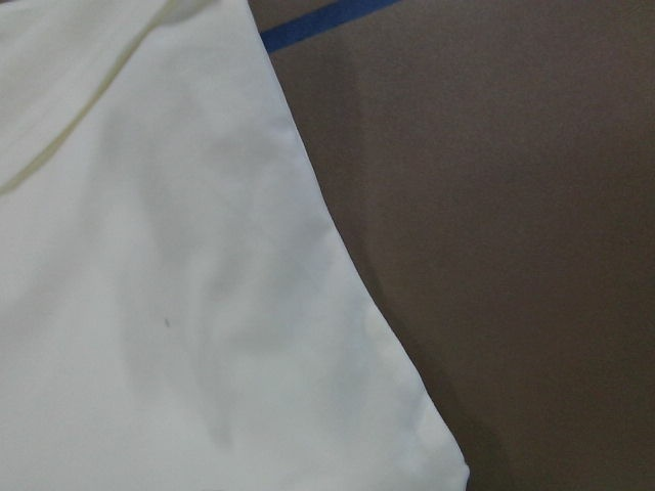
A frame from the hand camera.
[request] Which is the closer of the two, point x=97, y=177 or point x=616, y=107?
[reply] point x=616, y=107
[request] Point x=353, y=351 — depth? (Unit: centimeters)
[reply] 18.9
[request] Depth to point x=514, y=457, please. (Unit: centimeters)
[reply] 17.6
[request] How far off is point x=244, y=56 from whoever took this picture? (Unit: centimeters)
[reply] 19.7
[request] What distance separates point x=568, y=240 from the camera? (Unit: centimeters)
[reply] 17.3
